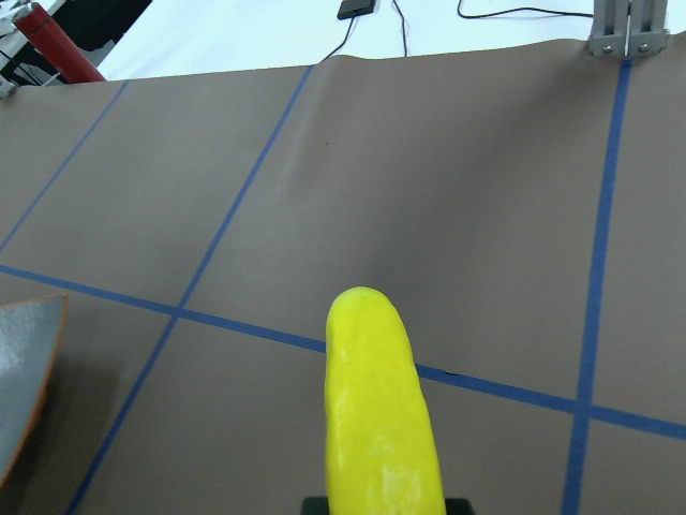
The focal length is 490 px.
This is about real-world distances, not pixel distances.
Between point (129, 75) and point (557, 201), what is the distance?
1064 mm

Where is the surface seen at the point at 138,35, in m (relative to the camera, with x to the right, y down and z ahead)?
(-0.525, -0.564, 1.266)

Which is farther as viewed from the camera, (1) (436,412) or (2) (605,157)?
(2) (605,157)

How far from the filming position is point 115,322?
56.8cm

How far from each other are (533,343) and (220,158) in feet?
1.541

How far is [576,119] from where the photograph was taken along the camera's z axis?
0.484m

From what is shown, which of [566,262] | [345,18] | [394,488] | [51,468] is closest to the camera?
[394,488]

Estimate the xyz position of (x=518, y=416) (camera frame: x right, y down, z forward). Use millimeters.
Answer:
(126, 116, 357)

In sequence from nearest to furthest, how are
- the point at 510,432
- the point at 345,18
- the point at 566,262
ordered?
the point at 510,432, the point at 566,262, the point at 345,18

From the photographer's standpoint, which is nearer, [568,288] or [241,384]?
[568,288]

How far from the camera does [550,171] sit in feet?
1.516

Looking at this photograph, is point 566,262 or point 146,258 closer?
point 566,262

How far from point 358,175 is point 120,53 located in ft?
3.282

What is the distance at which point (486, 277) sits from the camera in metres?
0.427

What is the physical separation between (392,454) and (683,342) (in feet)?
0.993

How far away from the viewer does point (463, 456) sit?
356mm

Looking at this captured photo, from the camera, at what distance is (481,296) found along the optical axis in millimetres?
419

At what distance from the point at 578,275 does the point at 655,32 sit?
0.878ft

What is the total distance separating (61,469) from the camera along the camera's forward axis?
48.2cm

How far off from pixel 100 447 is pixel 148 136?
475mm

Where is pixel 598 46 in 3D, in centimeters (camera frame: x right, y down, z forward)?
(26.1, -21.4, 50.5)

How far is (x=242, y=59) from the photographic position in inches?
39.62

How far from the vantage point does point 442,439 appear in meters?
0.368
